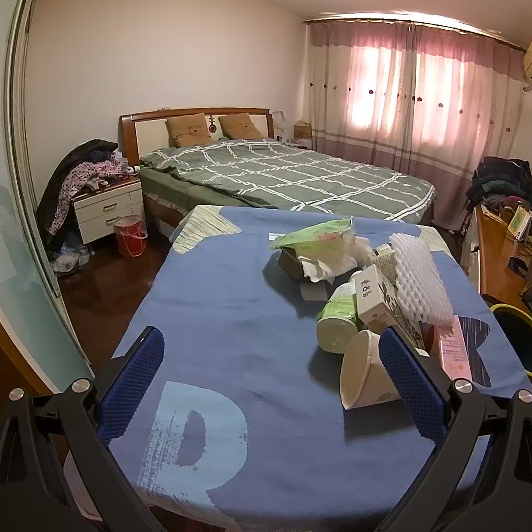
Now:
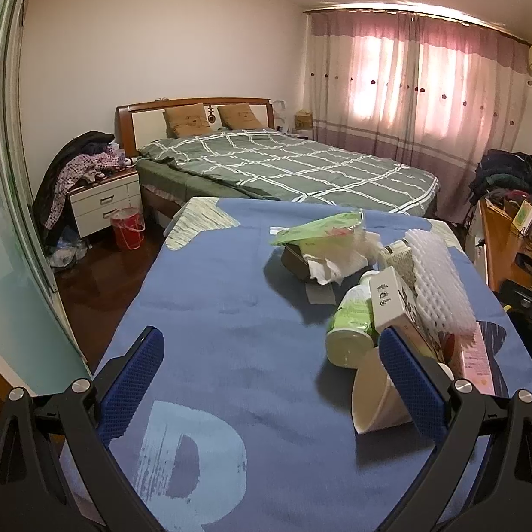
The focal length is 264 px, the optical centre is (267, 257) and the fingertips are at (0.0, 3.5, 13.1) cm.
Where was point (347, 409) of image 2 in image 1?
[336, 389]
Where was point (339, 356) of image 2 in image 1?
[328, 343]
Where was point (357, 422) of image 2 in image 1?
[345, 400]
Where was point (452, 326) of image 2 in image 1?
[430, 317]
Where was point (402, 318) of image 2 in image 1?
[381, 307]
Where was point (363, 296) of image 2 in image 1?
[350, 291]
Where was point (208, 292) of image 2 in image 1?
[213, 291]
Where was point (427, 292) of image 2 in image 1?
[406, 287]
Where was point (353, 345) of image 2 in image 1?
[340, 332]
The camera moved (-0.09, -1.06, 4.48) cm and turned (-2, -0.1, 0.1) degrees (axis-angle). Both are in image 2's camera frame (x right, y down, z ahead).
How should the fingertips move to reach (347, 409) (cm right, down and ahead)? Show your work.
Same point in image 1: (336, 389)
Lens distortion: too large to triangulate
Depth: about 21.8 cm
Right of the camera: about 7.8 cm
Down from the camera: about 14.8 cm
Offset = (right, down, depth) - fingertips = (7.8, 14.8, 21.8) - (0.0, 3.5, 13.1) = (7.8, 11.3, 8.7) cm
Between the fingers? no
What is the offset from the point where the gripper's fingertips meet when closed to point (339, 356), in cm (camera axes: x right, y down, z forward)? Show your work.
Same point in image 1: (328, 343)
Lens distortion: too large to triangulate
Depth: about 24.3 cm
Right of the camera: about 7.2 cm
Down from the camera: about 9.8 cm
Offset = (right, down, depth) - fingertips = (7.2, 9.8, 24.3) - (0.0, 3.5, 13.1) = (7.2, 6.3, 11.2) cm
Between the fingers? no
